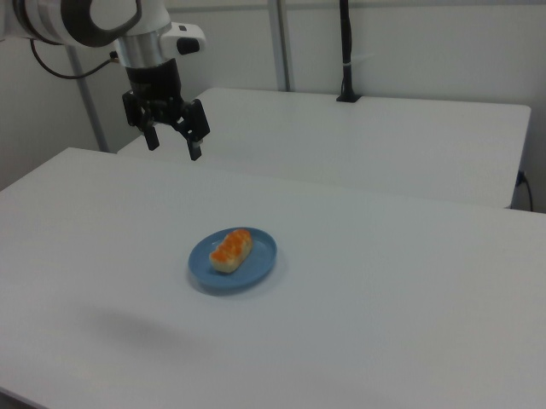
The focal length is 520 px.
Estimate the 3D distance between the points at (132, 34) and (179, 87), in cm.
11.0
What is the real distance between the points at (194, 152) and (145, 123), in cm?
9.3
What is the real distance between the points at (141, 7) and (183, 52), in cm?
8.9
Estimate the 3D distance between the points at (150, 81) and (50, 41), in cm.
14.2
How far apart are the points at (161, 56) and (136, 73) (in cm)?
4.8
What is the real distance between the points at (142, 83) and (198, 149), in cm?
13.7
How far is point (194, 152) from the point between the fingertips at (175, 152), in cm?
5.2
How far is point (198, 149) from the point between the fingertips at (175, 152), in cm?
5.9
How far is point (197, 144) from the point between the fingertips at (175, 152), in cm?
6.0
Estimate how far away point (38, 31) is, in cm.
66.6
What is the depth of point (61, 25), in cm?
62.5
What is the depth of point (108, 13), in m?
0.64
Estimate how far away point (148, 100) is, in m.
0.78
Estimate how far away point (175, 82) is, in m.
0.79
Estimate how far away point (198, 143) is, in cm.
84.1
